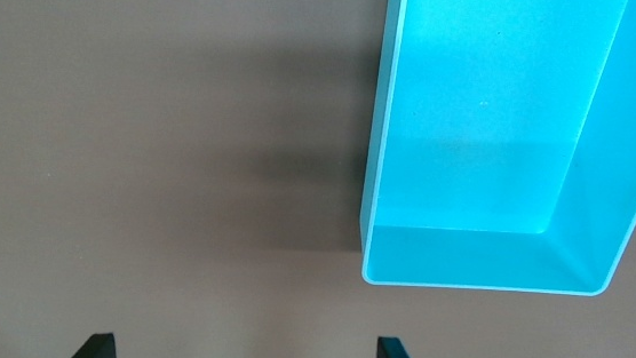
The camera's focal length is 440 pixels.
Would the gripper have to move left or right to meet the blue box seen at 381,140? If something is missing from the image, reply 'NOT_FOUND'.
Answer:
Right
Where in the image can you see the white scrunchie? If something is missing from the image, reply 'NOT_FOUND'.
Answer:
NOT_FOUND
